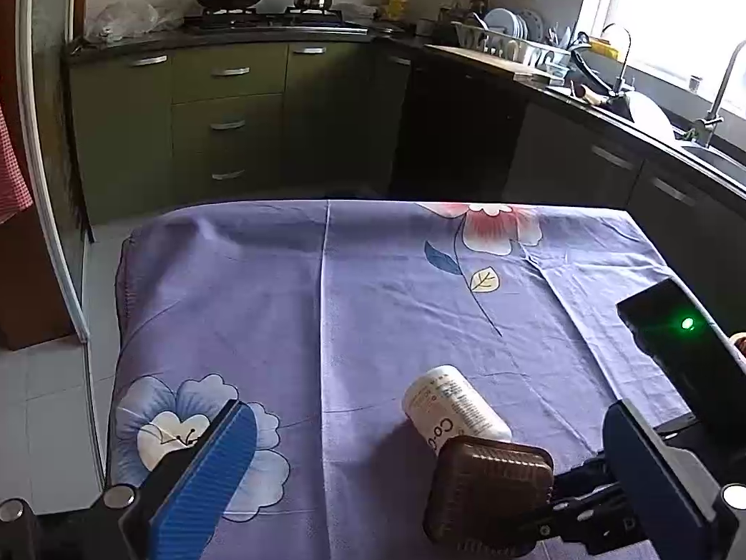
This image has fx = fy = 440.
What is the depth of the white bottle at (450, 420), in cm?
28.1
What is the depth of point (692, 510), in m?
0.065
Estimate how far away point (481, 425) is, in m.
0.253
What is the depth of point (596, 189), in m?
1.066
